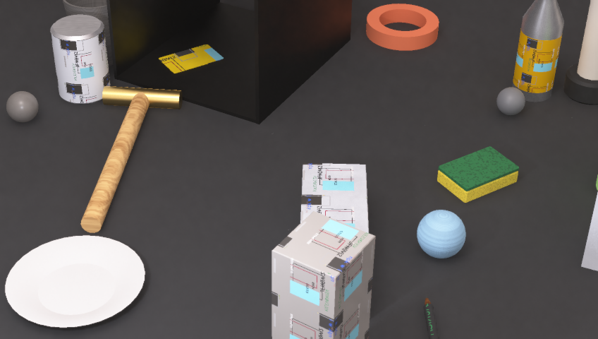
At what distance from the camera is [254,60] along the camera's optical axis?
5.227ft

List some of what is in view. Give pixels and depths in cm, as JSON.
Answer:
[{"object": "hammer", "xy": [123, 143], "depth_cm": 137.0}]

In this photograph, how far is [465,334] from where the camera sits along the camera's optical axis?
1.124 metres

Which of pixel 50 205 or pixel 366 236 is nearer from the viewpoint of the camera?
pixel 366 236

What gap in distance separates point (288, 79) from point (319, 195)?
33.9 centimetres

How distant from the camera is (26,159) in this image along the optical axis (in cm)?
137.9

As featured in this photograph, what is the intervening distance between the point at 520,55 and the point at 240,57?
0.423 meters

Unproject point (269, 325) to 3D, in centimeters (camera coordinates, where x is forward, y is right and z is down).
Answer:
(113.0, -3.3, 17.0)

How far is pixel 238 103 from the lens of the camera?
4.892 feet

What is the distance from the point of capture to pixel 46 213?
128.6 cm

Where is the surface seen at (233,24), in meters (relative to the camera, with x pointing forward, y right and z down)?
(1.688, -0.107, -0.235)

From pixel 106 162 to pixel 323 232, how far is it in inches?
19.37

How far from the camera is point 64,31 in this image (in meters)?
1.441

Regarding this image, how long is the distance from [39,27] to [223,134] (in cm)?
44.2

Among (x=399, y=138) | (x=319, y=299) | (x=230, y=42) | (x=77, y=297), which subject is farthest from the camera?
(x=230, y=42)

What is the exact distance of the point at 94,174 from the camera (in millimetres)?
1355

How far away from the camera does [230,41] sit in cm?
164.2

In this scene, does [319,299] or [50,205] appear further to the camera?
[50,205]
